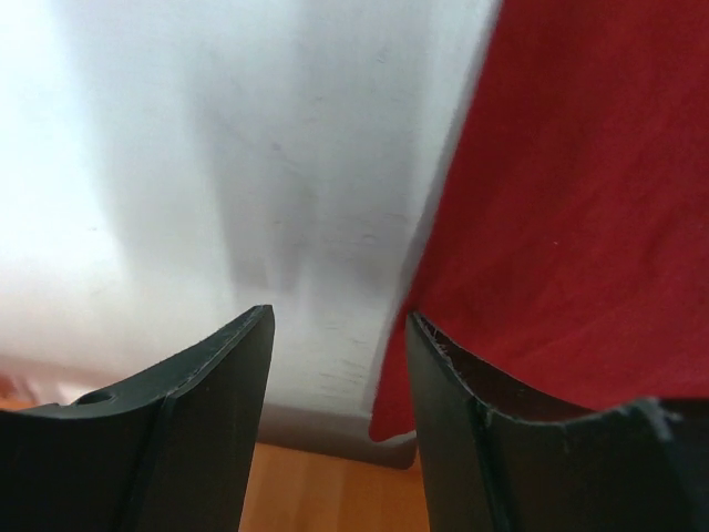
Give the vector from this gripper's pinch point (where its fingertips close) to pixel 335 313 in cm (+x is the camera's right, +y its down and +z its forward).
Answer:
(-0.2, -0.1, 2.0)

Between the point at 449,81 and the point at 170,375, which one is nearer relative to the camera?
the point at 170,375

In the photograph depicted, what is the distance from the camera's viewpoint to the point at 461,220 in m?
0.14

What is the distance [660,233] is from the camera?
0.427 ft

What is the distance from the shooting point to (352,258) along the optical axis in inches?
5.95

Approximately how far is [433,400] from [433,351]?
1.2 centimetres

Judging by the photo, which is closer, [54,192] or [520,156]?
[520,156]

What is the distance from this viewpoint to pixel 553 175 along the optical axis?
123 millimetres

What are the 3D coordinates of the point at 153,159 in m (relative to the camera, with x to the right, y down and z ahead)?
(-0.062, -0.035, 0.135)

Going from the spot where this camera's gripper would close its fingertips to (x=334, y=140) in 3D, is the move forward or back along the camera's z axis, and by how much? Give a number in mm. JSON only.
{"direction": "back", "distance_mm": 25}

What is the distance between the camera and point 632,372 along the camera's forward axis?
17.0 centimetres

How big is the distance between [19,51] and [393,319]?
142 mm

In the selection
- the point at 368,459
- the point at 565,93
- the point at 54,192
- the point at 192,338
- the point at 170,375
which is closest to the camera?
the point at 170,375

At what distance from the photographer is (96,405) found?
68mm

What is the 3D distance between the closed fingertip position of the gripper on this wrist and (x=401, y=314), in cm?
2.9

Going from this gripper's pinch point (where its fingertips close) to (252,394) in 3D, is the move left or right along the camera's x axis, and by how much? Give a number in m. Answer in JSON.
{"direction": "left", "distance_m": 0.024}

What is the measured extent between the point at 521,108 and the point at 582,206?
0.04m

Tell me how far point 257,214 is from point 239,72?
4.5 centimetres

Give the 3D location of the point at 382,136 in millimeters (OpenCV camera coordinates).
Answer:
(9, -37, 122)

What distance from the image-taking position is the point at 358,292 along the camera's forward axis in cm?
16.1

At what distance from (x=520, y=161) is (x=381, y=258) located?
2.11 inches

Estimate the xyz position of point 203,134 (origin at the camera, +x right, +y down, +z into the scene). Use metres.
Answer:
(-0.044, -0.040, 0.128)

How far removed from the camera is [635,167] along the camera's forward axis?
0.389ft

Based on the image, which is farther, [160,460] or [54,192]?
[54,192]

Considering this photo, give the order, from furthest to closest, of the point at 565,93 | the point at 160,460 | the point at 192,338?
the point at 192,338 → the point at 565,93 → the point at 160,460

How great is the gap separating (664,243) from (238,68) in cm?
13.5

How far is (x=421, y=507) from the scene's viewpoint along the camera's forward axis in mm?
183
